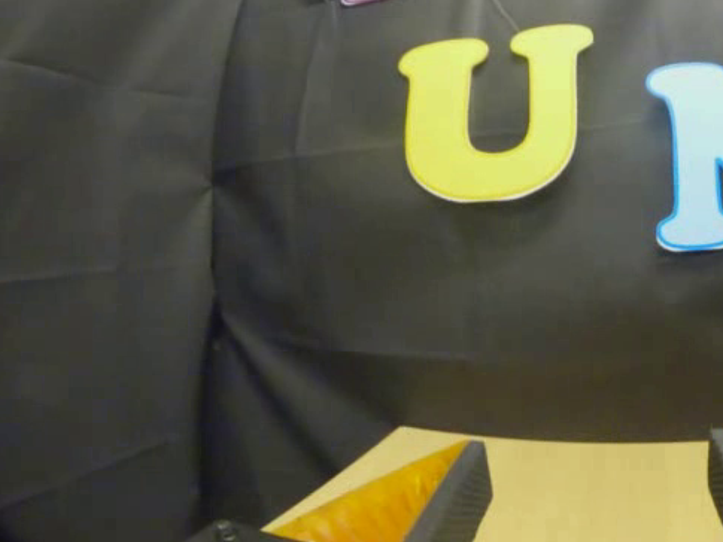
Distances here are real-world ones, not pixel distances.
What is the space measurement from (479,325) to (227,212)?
64.5 centimetres

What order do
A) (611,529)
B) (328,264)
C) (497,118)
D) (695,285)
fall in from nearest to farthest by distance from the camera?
1. (611,529)
2. (695,285)
3. (497,118)
4. (328,264)

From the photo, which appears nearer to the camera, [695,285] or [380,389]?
[695,285]

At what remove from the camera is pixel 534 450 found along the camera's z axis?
2.367ft

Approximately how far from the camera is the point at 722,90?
536mm

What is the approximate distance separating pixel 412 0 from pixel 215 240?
72.8cm

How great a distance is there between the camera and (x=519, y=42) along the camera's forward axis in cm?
72.2

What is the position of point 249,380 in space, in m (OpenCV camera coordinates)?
(-0.287, 0.283, 1.100)

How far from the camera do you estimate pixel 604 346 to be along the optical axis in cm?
67.6

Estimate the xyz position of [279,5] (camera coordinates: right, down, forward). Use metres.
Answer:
(-0.288, -0.707, 1.031)

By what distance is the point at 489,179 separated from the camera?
76.1 centimetres

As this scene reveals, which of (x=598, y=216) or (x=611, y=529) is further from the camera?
(x=598, y=216)

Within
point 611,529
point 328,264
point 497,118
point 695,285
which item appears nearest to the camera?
point 611,529

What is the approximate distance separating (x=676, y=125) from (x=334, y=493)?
84.3 centimetres

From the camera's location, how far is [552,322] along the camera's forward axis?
717mm

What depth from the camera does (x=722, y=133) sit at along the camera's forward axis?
543 mm

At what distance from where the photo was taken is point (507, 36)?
747 millimetres

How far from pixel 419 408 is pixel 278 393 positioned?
359 millimetres

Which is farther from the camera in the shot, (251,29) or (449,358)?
(251,29)

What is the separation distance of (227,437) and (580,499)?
87.9 cm

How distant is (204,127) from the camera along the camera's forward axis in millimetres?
1084

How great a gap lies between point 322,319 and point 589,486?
59.6 cm

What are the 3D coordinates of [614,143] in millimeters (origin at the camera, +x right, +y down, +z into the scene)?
(389, -233, 647)
